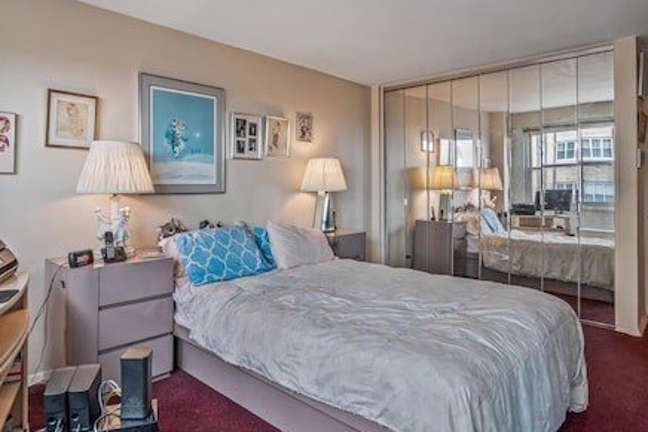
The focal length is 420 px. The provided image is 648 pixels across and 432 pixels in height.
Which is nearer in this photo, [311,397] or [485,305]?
[311,397]

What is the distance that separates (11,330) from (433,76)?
4503 millimetres

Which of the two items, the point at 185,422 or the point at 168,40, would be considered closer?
the point at 185,422

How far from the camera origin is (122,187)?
2.59m

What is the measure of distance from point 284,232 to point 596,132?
9.66 feet

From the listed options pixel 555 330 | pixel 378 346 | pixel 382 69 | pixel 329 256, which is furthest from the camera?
pixel 382 69

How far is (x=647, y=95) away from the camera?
416cm

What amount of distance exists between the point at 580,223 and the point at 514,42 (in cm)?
177

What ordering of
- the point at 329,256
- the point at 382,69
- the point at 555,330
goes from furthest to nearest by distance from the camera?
the point at 382,69 → the point at 329,256 → the point at 555,330

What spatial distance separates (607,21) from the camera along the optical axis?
3.23 metres

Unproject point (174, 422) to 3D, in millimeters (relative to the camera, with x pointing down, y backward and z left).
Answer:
(1100, -2301, 812)

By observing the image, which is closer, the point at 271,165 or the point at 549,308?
the point at 549,308

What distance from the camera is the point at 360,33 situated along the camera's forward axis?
11.1 ft

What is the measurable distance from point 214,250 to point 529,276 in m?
3.24

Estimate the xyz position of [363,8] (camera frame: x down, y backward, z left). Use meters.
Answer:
(-1.50, -2.90, -0.28)

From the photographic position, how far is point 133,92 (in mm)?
2974

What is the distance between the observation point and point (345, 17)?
10.00ft

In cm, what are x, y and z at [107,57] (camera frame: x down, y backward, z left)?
(-115, -283, 157)

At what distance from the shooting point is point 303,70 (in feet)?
14.4

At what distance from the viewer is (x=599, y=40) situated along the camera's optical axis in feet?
12.0

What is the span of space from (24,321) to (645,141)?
5.15 metres

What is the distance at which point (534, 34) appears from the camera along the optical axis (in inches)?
138

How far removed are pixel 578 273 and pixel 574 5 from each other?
242 cm
